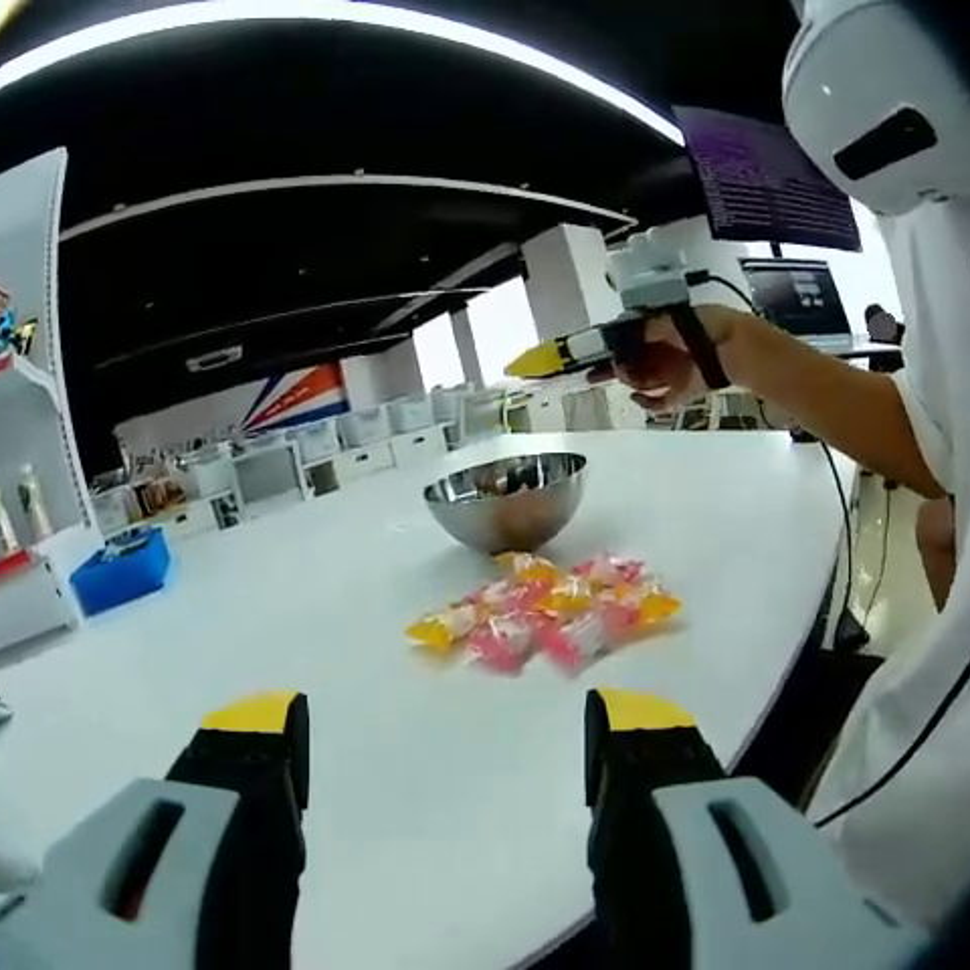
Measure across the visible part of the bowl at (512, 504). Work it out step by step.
True size ≈ 16.1 cm
Opposite edges: (432, 510), (581, 498)
Size in pixels = √((581 - 432)² + (510 - 498)²) = 149 px
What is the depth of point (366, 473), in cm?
264.3
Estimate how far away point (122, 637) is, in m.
0.47
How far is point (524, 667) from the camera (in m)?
0.29
